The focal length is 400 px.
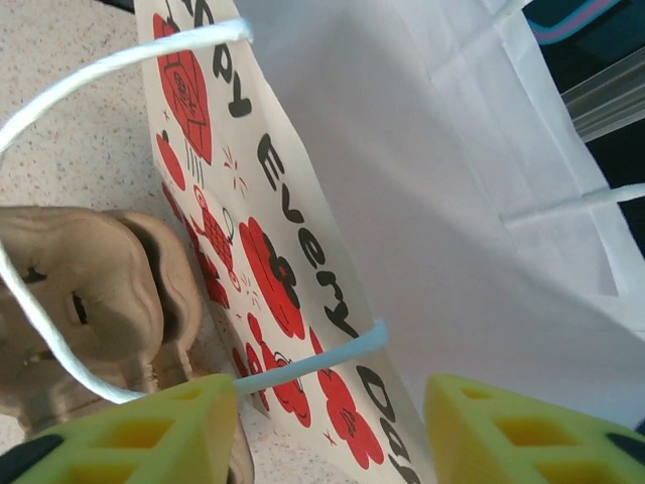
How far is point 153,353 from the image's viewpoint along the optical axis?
22.8cm

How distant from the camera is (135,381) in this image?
0.711 ft

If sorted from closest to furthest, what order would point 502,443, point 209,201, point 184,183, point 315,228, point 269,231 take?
1. point 502,443
2. point 315,228
3. point 269,231
4. point 209,201
5. point 184,183

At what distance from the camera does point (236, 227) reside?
17.3 centimetres

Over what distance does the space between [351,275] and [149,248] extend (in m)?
0.191

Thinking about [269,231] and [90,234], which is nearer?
[269,231]

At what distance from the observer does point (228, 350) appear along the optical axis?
327 mm

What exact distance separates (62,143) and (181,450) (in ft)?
1.119

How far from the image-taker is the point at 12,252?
20.3 cm

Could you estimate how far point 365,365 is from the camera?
0.117 m

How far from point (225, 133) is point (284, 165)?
0.041m

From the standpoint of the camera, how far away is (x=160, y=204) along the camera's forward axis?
33.6 centimetres

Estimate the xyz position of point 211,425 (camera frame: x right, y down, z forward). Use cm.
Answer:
(-2.2, 3.4, 7.5)

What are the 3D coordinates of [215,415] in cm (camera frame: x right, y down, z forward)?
(-2.2, 3.4, 7.8)

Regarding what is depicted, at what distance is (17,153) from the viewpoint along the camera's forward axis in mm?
307

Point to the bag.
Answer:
(302, 252)

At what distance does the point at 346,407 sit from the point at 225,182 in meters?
0.100

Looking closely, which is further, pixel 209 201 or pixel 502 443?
pixel 209 201

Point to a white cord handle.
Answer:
(304, 366)
